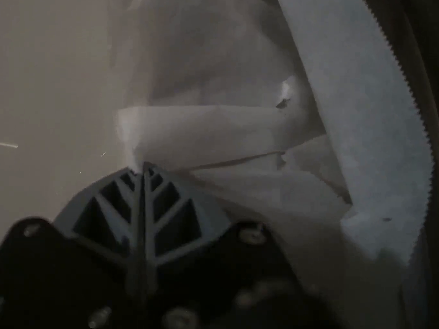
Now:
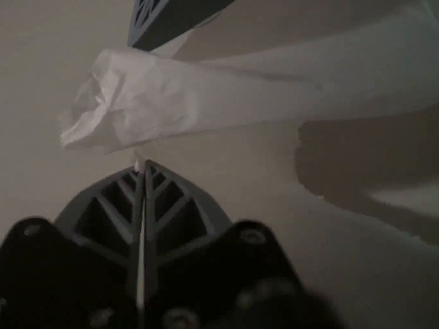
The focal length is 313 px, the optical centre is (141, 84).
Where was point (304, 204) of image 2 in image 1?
out of view
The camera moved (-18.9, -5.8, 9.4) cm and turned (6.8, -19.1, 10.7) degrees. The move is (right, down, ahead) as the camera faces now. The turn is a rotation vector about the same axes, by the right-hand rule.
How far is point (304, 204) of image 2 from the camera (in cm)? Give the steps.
Same point in image 1: out of view, so can't triangulate
Estimated depth ≈ 13.1 cm
